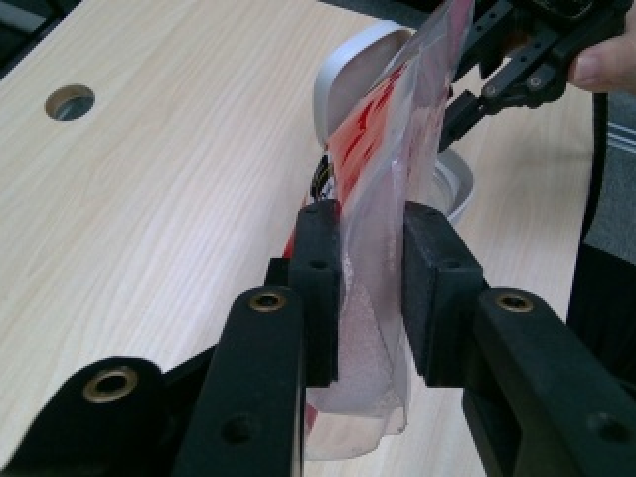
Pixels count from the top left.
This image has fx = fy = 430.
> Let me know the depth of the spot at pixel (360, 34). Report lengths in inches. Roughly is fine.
About 9in.
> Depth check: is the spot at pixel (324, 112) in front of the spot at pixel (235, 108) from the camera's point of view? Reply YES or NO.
YES.
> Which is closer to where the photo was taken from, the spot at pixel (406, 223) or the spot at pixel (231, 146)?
The spot at pixel (406, 223).
